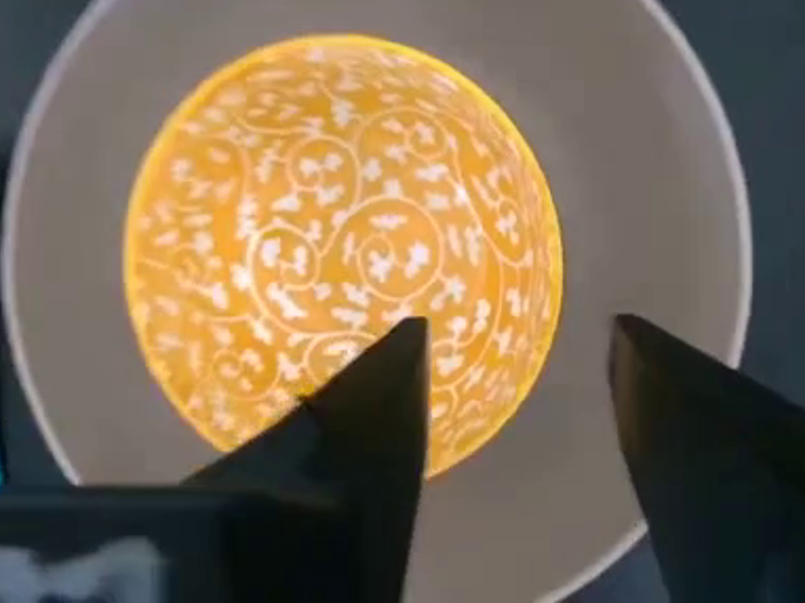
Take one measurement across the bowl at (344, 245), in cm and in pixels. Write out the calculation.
Actual span ≈ 12.0 cm
Edges: (125, 220), (561, 276)
Span in the image = √((561 − 125)² + (276 − 220)²) = 440 px
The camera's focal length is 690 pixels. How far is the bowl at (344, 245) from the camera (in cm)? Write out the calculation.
Depth = focal length × actual span / span in the image = 690 × 12.0 / 440 = 18.8 cm
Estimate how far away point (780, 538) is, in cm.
5.9
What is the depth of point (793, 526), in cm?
5.8
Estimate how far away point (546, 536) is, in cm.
18.2
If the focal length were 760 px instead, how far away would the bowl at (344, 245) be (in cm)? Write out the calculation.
Depth = focal length × actual span / span in the image = 760 × 12.0 / 440 = 20.7 cm
